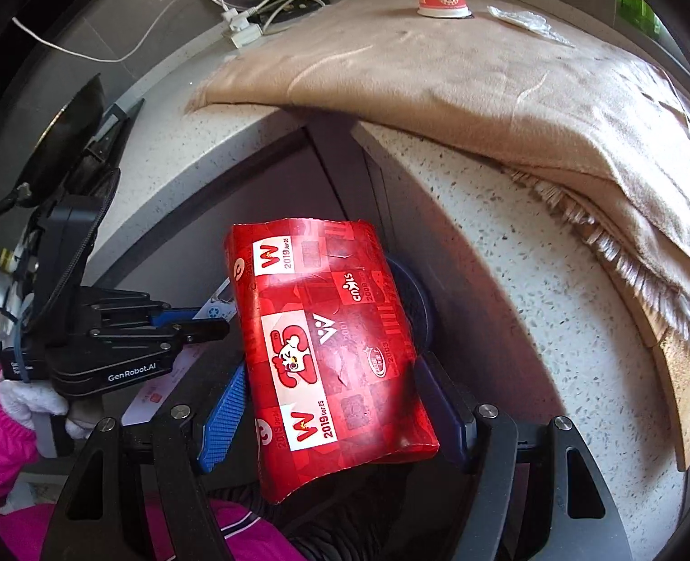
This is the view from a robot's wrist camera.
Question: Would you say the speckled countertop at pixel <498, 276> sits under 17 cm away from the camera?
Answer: Yes

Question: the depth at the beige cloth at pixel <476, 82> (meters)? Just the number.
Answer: 0.128

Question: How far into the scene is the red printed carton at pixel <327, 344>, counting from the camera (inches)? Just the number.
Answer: 4.0

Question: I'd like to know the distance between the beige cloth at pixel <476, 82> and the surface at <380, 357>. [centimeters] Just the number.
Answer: 17.1

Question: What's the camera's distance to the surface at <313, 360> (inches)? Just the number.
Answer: 3.8

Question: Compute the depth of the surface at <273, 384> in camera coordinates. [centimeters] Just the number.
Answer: 9.1

